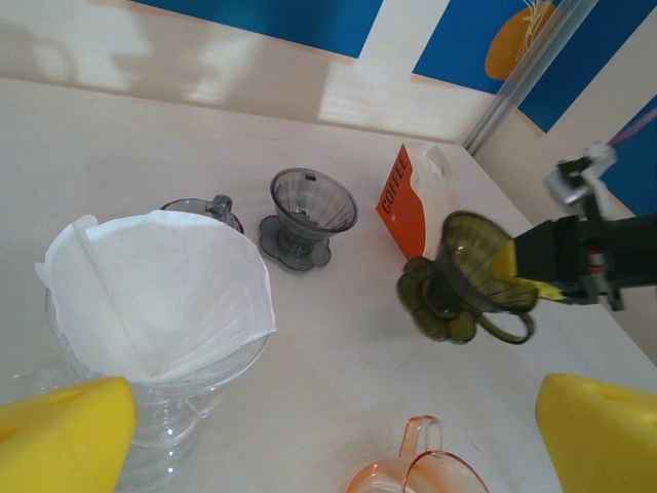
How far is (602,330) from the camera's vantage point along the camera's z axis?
0.650m

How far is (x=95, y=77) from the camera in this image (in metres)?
0.575

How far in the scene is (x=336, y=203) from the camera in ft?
1.630

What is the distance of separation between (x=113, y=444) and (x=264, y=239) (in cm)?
40.4

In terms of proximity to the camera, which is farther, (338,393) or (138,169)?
(138,169)

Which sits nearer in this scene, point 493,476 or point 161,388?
point 161,388

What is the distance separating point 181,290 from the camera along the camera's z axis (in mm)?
238

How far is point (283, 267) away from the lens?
0.481m

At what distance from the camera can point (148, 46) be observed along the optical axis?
573mm

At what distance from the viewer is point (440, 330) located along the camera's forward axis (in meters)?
0.358

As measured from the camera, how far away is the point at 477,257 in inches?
14.36

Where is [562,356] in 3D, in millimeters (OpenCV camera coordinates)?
(329, 156, 564)

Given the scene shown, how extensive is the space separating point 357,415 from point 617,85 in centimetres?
76.6

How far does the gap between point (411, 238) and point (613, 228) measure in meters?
0.291

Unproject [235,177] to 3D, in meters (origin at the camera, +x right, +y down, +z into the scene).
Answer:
(-0.130, -0.096, 0.562)

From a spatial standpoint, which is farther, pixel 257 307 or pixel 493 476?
pixel 493 476

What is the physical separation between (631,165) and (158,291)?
82.4cm
